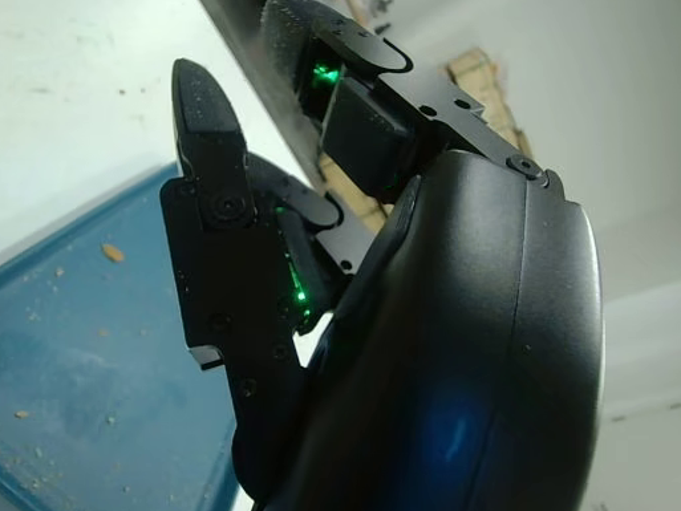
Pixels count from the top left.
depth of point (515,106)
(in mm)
about 3249mm
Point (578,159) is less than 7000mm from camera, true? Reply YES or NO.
YES
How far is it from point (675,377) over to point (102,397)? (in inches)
about 183in
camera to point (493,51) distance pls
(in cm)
about 312cm
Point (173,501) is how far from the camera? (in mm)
about 195mm
